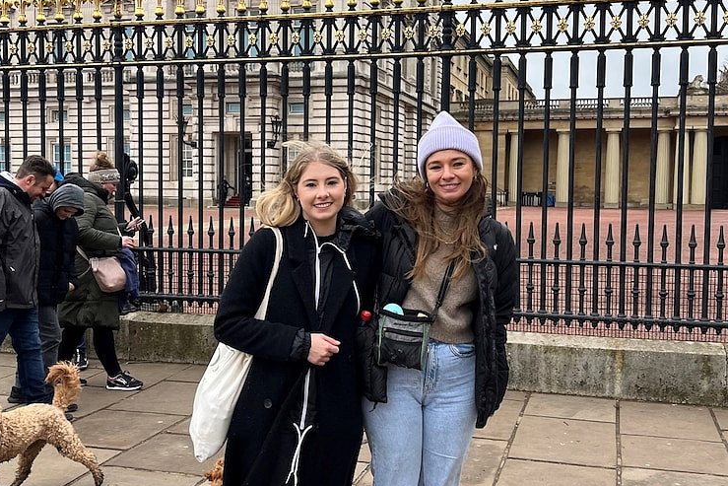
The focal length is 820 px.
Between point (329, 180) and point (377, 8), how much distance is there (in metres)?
4.23

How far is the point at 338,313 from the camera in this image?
2.81m

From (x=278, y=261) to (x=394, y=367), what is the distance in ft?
1.77

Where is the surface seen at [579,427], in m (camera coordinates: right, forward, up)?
(1.44, 5.43, -1.23)

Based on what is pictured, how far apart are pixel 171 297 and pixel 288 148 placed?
4.73 metres

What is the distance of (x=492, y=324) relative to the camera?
9.24 ft

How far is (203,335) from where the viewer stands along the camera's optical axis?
7.09 m

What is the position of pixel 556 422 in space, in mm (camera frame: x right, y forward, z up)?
(1307, 5541, -1220)

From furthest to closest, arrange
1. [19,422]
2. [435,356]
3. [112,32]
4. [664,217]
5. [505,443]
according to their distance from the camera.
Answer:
[664,217] > [112,32] > [505,443] > [19,422] > [435,356]

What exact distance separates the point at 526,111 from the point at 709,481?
2022 cm

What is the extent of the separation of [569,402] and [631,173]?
37.6 m

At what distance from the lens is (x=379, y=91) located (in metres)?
13.0

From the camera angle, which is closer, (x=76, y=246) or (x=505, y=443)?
(x=505, y=443)

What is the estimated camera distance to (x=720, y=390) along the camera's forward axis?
594cm

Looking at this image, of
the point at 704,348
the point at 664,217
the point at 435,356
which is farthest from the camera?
the point at 664,217

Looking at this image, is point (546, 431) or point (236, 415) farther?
point (546, 431)

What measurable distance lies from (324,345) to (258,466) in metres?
0.50

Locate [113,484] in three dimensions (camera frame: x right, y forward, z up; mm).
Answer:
(-1340, 4361, -1292)

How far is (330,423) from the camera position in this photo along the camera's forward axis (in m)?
2.82

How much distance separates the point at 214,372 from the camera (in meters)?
2.87

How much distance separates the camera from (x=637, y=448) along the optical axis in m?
5.01

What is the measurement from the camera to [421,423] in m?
2.84

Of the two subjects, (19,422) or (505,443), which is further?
(505,443)
